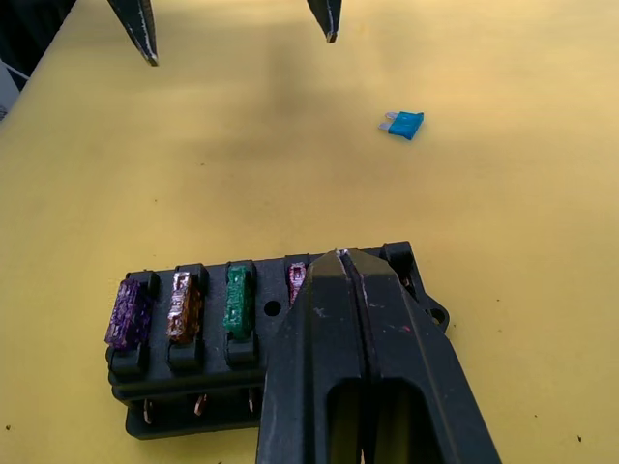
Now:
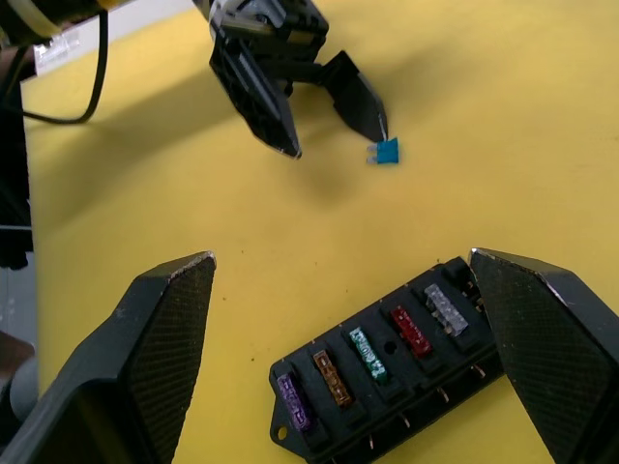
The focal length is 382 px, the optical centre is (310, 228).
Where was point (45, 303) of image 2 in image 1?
[26, 138]
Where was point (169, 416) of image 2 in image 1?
on the gripper
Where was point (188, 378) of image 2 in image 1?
on the gripper
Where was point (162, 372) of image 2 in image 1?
on the gripper
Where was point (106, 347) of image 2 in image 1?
on the gripper
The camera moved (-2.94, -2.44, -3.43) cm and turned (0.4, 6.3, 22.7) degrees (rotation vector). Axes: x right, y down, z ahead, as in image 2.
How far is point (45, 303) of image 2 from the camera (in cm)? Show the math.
Match in image 1: (26, 138)
Lens distortion: small
Corrected for the turn = (26, 138) rotated by (-0.4, -6.3, -22.7) degrees = (-58, 269)
Shift in x = -58 − 45 = -103 px
Pixels from centre = -58 − 310 = -368 px
Depth = (focal length × move right − pixels from centre × move ahead) ÷ shift = (382 × (-2.94) − (-368) × (-3.43)) ÷ (-103) = (-1123.08 − 1262.24) ÷ (-103) = -2385.32 ÷ (-103) = 23.2 cm
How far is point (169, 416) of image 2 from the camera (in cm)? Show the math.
Match in image 1: it moves with the camera, so can't triangulate
Depth ≈ 7.1 cm
